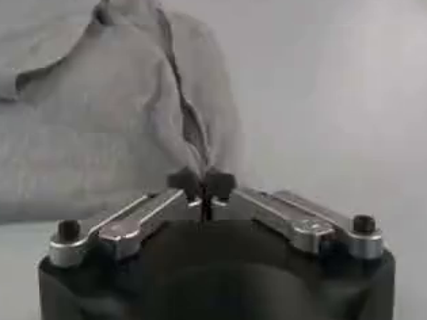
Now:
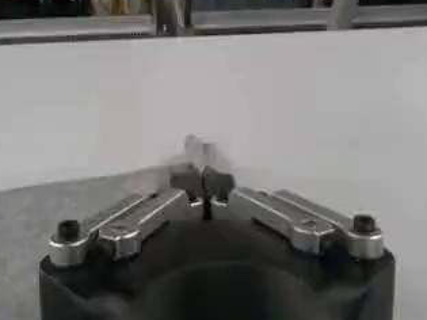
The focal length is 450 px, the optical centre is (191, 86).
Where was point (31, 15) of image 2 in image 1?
out of view
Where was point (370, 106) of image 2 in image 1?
[204, 3]
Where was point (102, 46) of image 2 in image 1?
out of view
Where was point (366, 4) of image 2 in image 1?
hidden
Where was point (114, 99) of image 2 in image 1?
out of view
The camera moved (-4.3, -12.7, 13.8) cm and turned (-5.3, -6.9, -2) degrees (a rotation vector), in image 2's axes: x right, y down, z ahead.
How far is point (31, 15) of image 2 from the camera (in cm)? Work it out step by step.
Same point in image 1: out of view, so can't triangulate
Estimated depth: about 108.0 cm
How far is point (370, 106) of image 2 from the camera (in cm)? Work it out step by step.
Same point in image 1: (204, 3)
Lens distortion: small
With the camera's turn undone = (204, 3) rotated by (5.3, 6.9, 2) degrees = (263, -41)
Disparity in y = -41 - 106 = -147 px
Pixels from centre = -41 - 86 = -127 px
Depth = (focal length * move down - pixels from centre * move ahead) / disparity = (450 * (-12.7) - (-127) * 13.8) / (-147) = (-5715 - (-1752.6)) / (-147) = -3962.4 / (-147) = 27.0 cm
